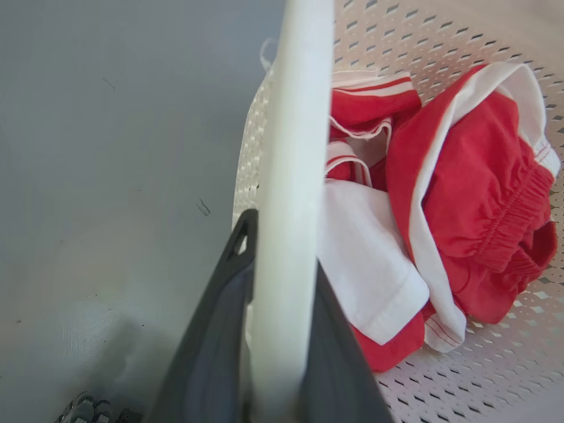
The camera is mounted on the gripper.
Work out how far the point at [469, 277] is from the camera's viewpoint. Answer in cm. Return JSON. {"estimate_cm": 19.7}
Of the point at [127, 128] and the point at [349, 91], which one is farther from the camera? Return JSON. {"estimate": "point at [127, 128]"}
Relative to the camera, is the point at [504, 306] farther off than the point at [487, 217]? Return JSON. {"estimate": true}
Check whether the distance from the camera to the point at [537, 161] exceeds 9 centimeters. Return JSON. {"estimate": true}
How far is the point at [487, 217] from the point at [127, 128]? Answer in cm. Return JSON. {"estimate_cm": 25.2}
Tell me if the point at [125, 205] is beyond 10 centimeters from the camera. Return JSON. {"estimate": true}
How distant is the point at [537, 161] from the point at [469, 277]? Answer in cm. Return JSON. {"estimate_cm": 8.1}
